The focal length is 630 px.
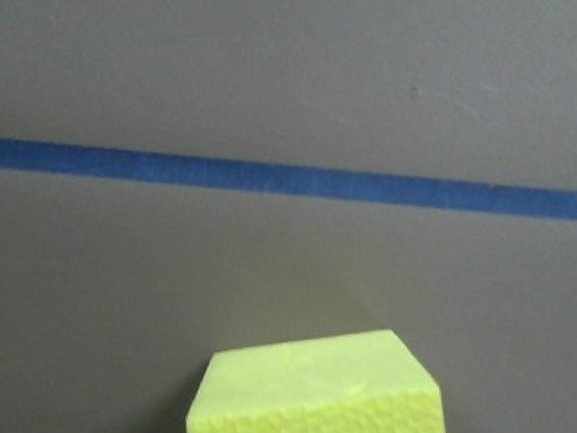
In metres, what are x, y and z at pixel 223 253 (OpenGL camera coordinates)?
(-0.021, -0.012, -0.207)

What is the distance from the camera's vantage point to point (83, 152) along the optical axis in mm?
206

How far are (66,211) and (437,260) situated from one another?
0.122 meters

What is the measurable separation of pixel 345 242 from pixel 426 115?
1.97 inches

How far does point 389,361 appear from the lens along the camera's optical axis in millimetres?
173

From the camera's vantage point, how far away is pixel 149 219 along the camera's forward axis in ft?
0.678

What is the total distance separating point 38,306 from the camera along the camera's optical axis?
0.207 m

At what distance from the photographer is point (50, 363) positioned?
0.207m

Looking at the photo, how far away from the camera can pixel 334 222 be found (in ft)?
0.681

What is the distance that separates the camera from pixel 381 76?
0.679 ft

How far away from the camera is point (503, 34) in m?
0.207

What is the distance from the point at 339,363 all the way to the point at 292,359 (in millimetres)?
17

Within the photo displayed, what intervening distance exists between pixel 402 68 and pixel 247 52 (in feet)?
0.169

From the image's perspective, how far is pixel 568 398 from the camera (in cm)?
21.0

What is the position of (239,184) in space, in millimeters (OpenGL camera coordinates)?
(-16, 10, -207)

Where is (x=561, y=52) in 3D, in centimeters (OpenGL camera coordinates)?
(9.2, 5.5, -20.8)

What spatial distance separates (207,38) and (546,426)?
0.560 ft

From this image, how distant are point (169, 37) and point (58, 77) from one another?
0.038 meters
